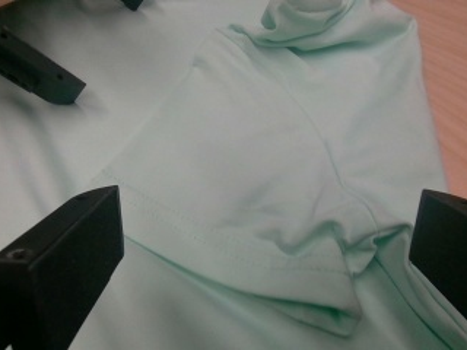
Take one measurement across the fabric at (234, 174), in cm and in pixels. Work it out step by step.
Physical size ≈ 15.9 cm
Edge pixels: (99, 174), (441, 174)
Apparent size = 441 − 99 = 342 px
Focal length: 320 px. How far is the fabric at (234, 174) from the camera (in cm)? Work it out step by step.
Distance = focal length × physical size / apparent size = 320 × 15.9 / 342 = 14.9 cm
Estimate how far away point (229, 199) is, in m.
0.142
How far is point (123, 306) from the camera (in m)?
0.120
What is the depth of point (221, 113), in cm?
16.9
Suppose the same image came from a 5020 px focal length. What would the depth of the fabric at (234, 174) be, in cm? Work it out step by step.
Distance = focal length × physical size / apparent size = 5020 × 15.9 / 342 = 233.4 cm
